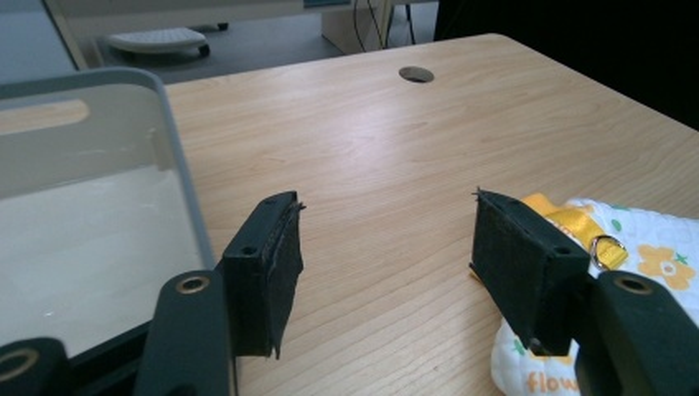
The point at 449,292 and the point at 185,170: which is further from the camera?

The point at 449,292.

Find the distance between the cloth at pixel 658,240 and the camera. Answer in metres.

About 0.221m.

Checking: how far is the point at 483,208 from my camera right now, in metres?

About 0.094m.

From this vantage point, how far off is the point at 389,56, in metres?

About 0.526m.

